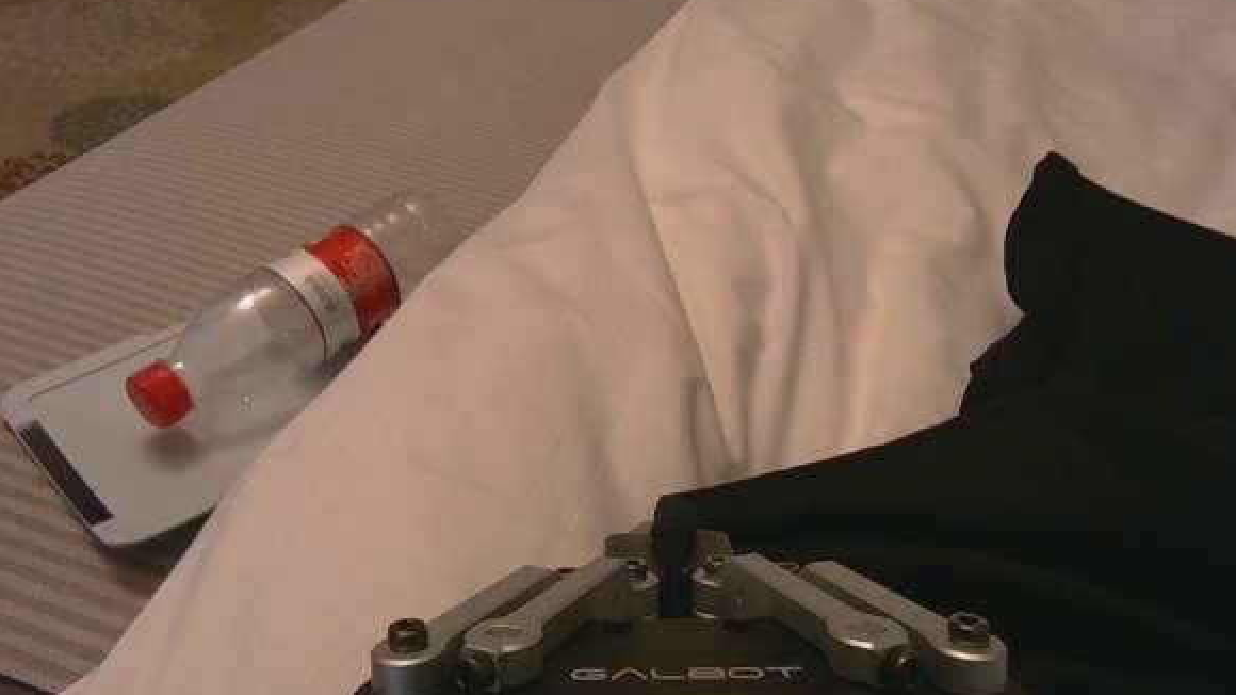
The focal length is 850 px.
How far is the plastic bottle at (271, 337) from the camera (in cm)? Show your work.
Actual size ~ 20.0 cm
Edges: (179, 423), (424, 196)
Size in the image = sqrt((424 - 179)**2 + (423 - 196)**2) = 334 px
Depth = focal length * actual size / size in the image = 850 * 20.0 / 334 = 50.9 cm
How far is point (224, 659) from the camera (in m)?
0.18
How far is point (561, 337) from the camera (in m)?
0.27
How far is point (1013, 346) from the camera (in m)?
0.32
